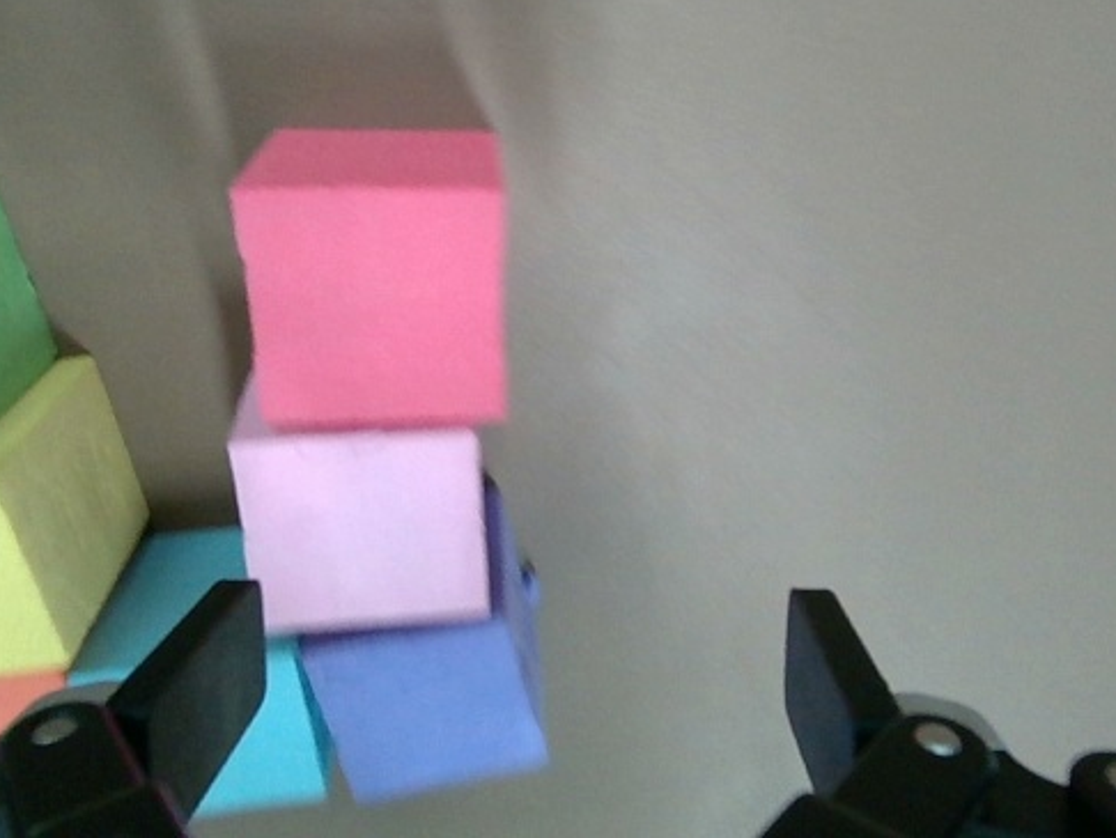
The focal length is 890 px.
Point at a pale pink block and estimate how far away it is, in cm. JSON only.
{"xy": [363, 522], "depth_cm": 22.0}
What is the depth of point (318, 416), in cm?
20.9
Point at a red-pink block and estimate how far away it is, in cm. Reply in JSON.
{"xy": [370, 230], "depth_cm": 19.3}
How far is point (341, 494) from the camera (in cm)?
21.6
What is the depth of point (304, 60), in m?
0.235
